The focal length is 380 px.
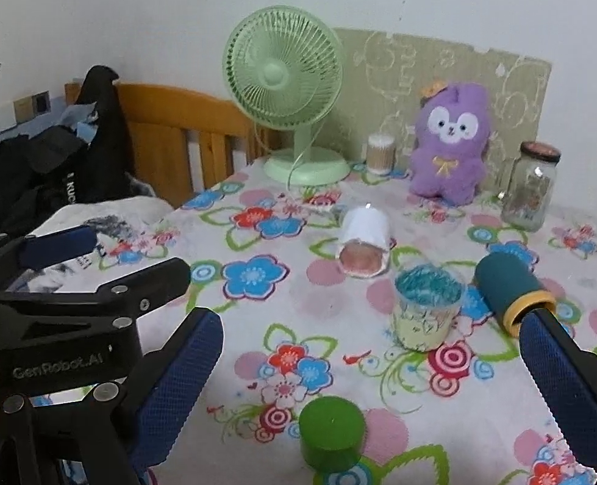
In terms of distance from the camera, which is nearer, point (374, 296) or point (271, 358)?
point (271, 358)

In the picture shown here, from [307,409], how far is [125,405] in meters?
0.223

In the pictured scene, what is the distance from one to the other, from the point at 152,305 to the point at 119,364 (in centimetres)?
4.5

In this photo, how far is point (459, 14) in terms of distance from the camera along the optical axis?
0.559 metres

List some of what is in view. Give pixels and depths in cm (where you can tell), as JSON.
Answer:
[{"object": "clear patterned cup", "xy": [427, 306]}, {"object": "green cup", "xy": [331, 432], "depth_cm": 25.3}, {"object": "white cup", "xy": [367, 236], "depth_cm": 45.2}]

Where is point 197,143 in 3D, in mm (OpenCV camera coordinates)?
(-297, -273, 1026)

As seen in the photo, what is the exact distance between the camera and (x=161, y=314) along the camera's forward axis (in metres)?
0.424

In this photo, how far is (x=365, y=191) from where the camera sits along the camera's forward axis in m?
0.692

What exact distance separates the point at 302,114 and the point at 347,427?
50.8cm

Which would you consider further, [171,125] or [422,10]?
[171,125]

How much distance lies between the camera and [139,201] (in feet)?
2.879

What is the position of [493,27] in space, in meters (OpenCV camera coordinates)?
(0.347, -0.398, 0.540)

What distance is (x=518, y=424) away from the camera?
0.275 m

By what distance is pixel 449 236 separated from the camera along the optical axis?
1.818 ft

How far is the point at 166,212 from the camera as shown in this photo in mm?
886

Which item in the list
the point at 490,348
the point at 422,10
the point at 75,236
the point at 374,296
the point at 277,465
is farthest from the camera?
the point at 422,10

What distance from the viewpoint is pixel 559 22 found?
46.9 centimetres

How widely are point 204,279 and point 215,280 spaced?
0.053 feet
